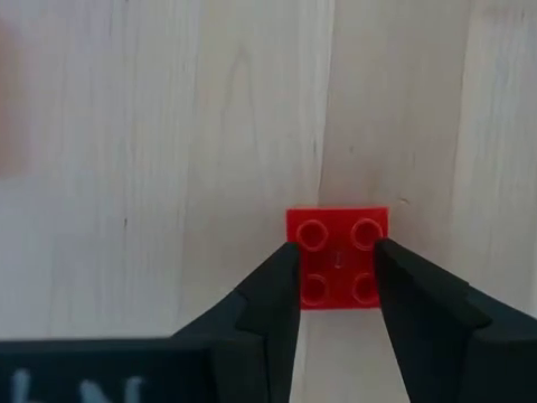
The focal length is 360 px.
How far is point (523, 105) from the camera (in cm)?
12.4
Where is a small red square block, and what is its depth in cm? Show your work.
Pixel: (338, 249)
Endpoints: (337, 207), (337, 308)
Apparent span = 308 − 207 = 101 px
Physical span ≈ 3.1 cm
Depth = focal length × physical span ÷ apparent span = 360 × 3.1 ÷ 101 = 11.0 cm
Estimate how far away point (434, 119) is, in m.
0.125
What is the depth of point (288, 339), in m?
0.078
